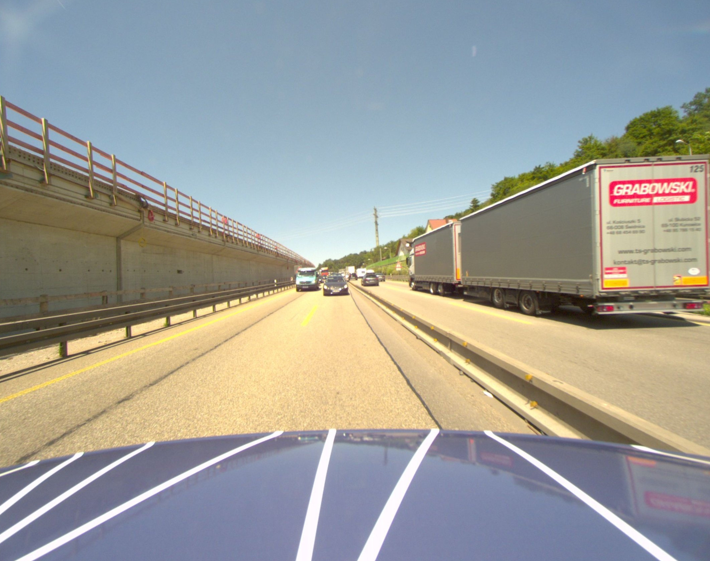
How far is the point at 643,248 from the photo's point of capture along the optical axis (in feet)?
21.1

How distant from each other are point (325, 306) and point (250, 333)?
7.06 meters

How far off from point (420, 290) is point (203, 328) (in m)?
16.4

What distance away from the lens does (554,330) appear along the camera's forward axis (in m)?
8.50

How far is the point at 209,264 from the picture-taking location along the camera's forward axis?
21740mm

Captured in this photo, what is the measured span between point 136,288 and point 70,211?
17.2ft

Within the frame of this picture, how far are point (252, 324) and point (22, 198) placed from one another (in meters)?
7.20

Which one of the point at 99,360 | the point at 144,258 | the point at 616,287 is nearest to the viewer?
the point at 99,360

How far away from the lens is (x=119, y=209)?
11289 mm

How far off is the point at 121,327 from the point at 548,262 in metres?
11.8

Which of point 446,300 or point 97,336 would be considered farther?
point 446,300

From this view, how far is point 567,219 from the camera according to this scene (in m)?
8.36

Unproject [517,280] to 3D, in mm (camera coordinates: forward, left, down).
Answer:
(10705, -5419, 7)

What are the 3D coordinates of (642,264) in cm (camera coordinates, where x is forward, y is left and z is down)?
(656, -574, -32)

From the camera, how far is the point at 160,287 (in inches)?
608

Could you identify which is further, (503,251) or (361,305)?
(361,305)

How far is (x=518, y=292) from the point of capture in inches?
413

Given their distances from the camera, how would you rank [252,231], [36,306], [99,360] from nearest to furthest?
[99,360]
[36,306]
[252,231]

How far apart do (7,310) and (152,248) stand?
8.65m

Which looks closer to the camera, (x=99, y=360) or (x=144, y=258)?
(x=99, y=360)

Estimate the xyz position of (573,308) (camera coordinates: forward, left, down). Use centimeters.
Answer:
(861, -580, 75)

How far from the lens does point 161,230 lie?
14.1 metres

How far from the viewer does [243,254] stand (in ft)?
90.9
